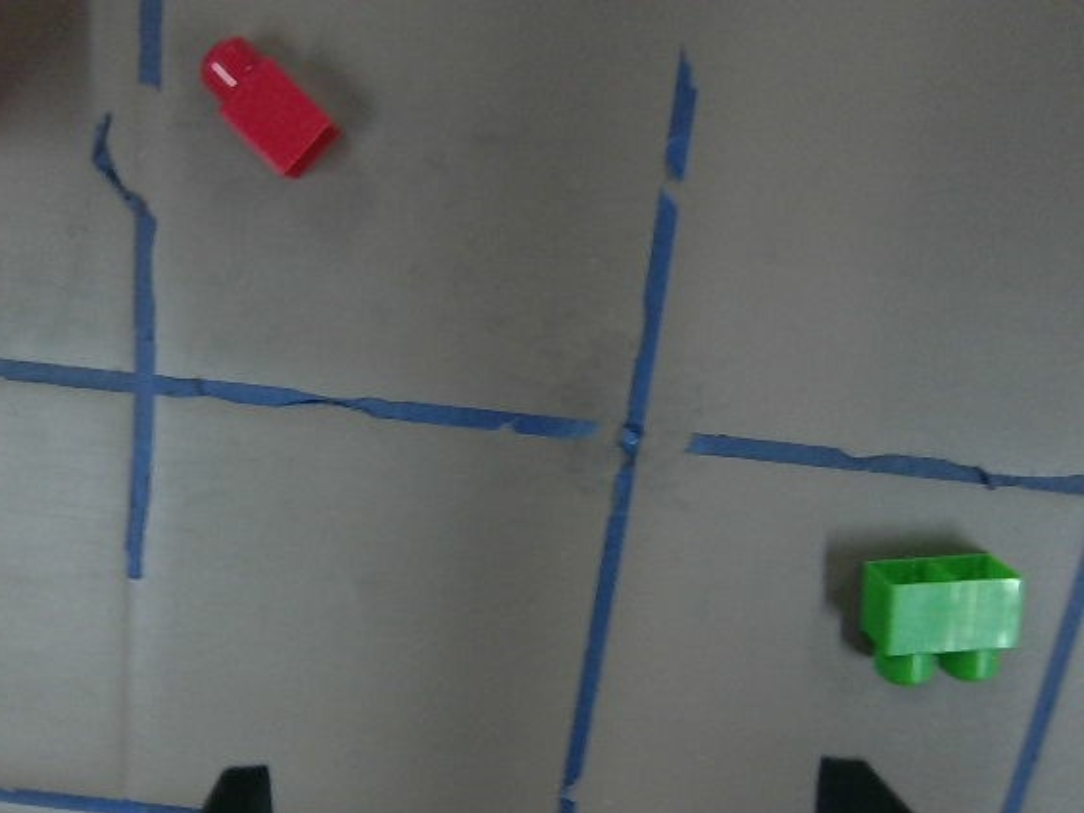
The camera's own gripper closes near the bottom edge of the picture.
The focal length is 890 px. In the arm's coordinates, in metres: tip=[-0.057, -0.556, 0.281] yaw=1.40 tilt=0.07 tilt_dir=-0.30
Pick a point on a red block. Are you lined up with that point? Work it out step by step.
Red block: at (266, 106)
Going straight down, the gripper lands at: (503, 473)
Offset right in the image: about -0.097 m
Offset up in the image: about 0.166 m
Image right, in the arm's axes = (cos(yaw), sin(yaw)) = (cos(1.40), sin(1.40)) = (0.170, 0.985)
Image up, in the arm's axes = (-sin(yaw), cos(yaw)) = (-0.985, 0.170)
Move = offset right * image right + offset up * image up = -0.097 * (0.170, 0.985) + 0.166 * (-0.985, 0.170) = (-0.180, -0.067) m
Goal = tip + move = (-0.057, -0.556) + (-0.180, -0.067) = (-0.237, -0.623) m
Length of the move = sqrt((-0.180)^2 + (-0.067)^2) = 0.192 m
Lined up (within 0.02 m)? 0.192 >= 0.02, so no
